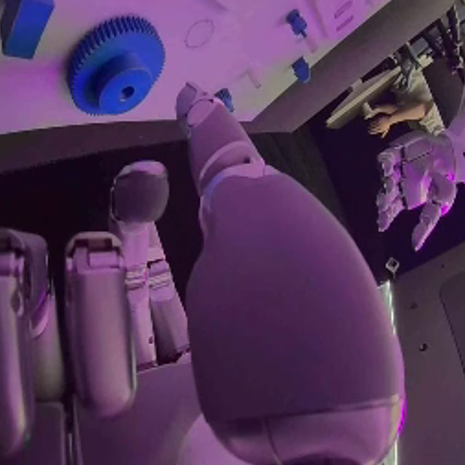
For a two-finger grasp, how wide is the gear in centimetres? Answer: 5.8 cm.
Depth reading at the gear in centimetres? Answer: 12.0 cm.
